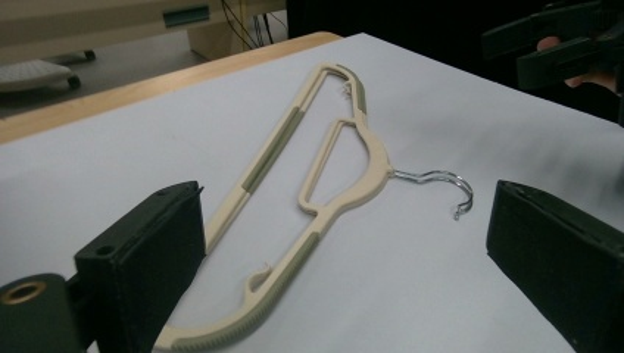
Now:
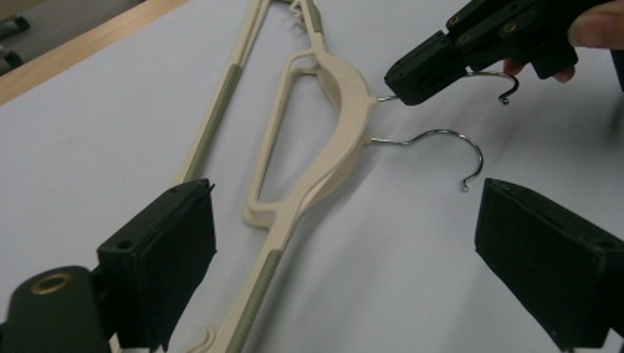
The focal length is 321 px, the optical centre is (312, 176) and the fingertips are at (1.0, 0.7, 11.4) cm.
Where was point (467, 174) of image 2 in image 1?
[460, 209]
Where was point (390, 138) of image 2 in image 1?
[409, 174]
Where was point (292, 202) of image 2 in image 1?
[330, 209]
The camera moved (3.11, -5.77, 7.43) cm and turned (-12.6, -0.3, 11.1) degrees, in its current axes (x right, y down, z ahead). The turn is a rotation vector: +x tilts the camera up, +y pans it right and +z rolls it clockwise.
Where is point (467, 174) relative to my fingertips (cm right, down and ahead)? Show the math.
Match in image 1: (460, 209)
Lens distortion: small
With the camera's turn undone = (460, 209) rotated by (12.6, 0.3, -11.1) degrees = (460, 109)
Parallax in y = 109 - 174 = -65 px
Pixels from centre = 109 - 176 = -67 px
Depth = (focal length * move down - pixels from centre * move ahead) / parallax = (321 * (-5.77) - (-67) * 7.43) / (-65) = (-1852.17 - (-497.81)) / (-65) = -1354.36 / (-65) = 20.8 cm
Right of the camera = (x - centre x) * depth / focal length = (467 - 312) * 20.8 / 321 = 10.0 cm
Down from the camera = (y - centre y) * depth / focal length = (174 - 176) * 20.8 / 321 = -0.1 cm
Offset = (right, down, depth) - fingertips = (10.0, -0.1, 20.8) - (1.0, 0.7, 11.4) = (9.0, -0.8, 9.4) cm
Is that point where the fingertips would close? no
